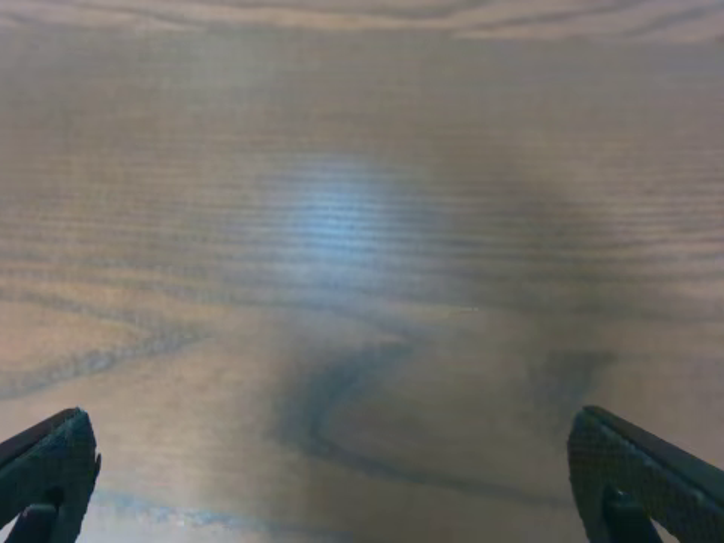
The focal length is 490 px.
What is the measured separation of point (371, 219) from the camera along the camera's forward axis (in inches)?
8.52

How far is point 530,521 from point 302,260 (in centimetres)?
12.5

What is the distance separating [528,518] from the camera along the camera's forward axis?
0.545 feet

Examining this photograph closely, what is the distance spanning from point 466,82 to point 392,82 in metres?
0.038

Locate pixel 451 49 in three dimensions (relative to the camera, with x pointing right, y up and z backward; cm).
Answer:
(4.8, 12.1, -26.8)

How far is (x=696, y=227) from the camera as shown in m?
0.223

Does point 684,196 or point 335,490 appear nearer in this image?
point 335,490

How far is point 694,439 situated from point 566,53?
0.651ft

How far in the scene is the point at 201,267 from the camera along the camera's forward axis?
201 millimetres

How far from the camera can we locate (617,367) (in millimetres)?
191

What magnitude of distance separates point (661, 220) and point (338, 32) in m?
0.188

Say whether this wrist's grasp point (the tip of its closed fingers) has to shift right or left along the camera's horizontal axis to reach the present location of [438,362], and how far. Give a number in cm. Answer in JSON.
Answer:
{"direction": "right", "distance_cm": 3.6}

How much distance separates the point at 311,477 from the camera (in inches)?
6.59

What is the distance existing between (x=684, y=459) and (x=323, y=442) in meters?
0.120

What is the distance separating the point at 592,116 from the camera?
0.250 metres

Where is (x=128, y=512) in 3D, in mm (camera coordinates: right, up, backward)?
(-79, -81, -159)

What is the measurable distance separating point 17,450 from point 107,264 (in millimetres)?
142

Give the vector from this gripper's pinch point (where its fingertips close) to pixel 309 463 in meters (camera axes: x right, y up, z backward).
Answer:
(-0.011, -0.033, -0.075)

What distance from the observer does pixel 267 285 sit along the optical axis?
0.653 feet

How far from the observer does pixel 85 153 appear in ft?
0.739

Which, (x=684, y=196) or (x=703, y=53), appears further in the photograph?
(x=703, y=53)

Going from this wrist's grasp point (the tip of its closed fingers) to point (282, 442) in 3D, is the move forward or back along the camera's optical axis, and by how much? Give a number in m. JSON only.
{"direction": "forward", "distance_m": 0.077}

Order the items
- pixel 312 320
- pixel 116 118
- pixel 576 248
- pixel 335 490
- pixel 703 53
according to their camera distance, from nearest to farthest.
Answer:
pixel 335 490 < pixel 312 320 < pixel 576 248 < pixel 116 118 < pixel 703 53

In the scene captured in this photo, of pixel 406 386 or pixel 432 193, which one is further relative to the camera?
pixel 432 193

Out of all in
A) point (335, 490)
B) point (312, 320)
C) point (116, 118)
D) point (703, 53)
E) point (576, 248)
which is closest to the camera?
point (335, 490)

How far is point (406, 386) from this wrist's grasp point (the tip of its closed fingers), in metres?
0.093

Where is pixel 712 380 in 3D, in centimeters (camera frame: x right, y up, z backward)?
(13.0, -4.1, -19.1)
